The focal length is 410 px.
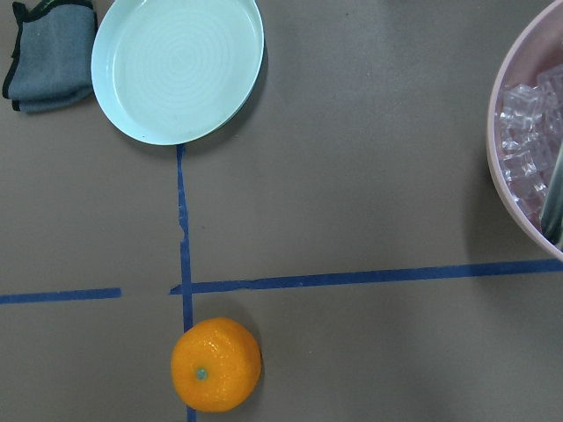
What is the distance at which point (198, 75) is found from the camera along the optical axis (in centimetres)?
41.1

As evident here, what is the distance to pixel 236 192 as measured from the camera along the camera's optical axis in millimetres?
392

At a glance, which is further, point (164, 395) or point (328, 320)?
point (164, 395)

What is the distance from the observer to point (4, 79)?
0.476 meters

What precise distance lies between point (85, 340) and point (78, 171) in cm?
17.7

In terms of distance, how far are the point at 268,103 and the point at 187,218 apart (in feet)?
0.451

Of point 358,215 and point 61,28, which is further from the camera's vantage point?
point 61,28

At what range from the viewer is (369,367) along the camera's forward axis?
0.348 m

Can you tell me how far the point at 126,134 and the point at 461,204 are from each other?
333mm

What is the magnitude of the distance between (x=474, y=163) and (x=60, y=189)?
1.362 ft

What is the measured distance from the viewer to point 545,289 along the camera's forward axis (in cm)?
32.1

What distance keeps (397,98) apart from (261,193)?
15.0 cm

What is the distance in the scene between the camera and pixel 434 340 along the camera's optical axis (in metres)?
0.338

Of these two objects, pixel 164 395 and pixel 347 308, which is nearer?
pixel 347 308

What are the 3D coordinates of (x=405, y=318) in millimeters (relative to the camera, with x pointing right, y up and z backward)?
(104, -92, -345)

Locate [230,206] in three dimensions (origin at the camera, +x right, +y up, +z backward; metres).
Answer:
(-0.051, 0.003, -0.392)

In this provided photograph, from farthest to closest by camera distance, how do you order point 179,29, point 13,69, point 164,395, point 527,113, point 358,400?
point 13,69, point 179,29, point 164,395, point 358,400, point 527,113

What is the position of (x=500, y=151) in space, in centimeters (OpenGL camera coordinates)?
(16.1, 4.3, -30.0)

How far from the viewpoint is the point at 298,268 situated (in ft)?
1.215

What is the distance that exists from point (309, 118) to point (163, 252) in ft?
0.637

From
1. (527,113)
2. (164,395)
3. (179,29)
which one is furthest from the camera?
(179,29)

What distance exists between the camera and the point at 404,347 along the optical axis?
13.49 inches

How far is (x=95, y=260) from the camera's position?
42.2 centimetres
